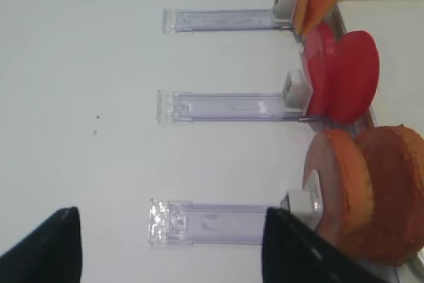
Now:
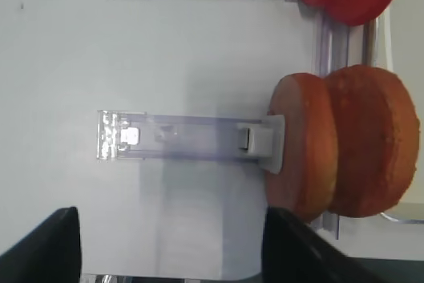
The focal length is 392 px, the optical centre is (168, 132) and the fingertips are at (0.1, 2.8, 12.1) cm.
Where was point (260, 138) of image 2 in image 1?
[299, 199]
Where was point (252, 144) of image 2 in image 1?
[293, 205]
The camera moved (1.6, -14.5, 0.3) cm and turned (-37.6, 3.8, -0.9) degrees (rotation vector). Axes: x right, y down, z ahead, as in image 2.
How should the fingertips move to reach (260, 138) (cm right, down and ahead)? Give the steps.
Same point in image 1: (299, 199)
Lens distortion: small
With the camera's turn undone = (299, 199) rotated by (37.6, -3.8, 0.9) degrees = (284, -72)
Parallax in y = -72 - 138 = -210 px
Pixels from centre = -72 - 132 = -204 px
Depth = (focal length · move down - pixels from centre · move ahead) / parallax = (392 · (-14.5) - (-204) · 0.3) / (-210) = (-5684 - (-61.2)) / (-210) = -5622.8 / (-210) = 26.8 cm
Right of the camera = (x - centre x) · depth / focal length = (260 - 168) · 26.8 / 392 = 6.3 cm
Down from the camera = (y - centre y) · depth / focal length = (138 - 132) · 26.8 / 392 = 0.4 cm
From the fingertips = (right, down, depth) - fingertips = (6.3, 0.4, 26.8) - (0.1, 2.8, 12.1) = (6.2, -2.4, 14.7) cm
Between the fingers? no
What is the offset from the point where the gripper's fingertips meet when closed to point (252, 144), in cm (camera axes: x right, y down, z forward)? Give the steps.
Same point in image 1: (293, 205)
Lens distortion: small
With the camera's turn undone = (293, 205) rotated by (37.6, -3.8, 0.9) degrees = (276, -65)
Parallax in y = -65 - 144 = -209 px
Pixels from centre = -65 - 132 = -197 px
Depth = (focal length · move down - pixels from centre · move ahead) / parallax = (392 · (-14.5) - (-197) · 0.3) / (-209) = (-5684 - (-59.1)) / (-209) = -5624.9 / (-209) = 26.9 cm
Right of the camera = (x - centre x) · depth / focal length = (252 - 168) · 26.9 / 392 = 5.8 cm
Down from the camera = (y - centre y) · depth / focal length = (144 - 132) · 26.9 / 392 = 0.8 cm
From the fingertips = (right, down, depth) - fingertips = (5.8, 0.8, 26.9) - (0.1, 2.8, 12.1) = (5.7, -2.0, 14.8) cm
Between the fingers? no
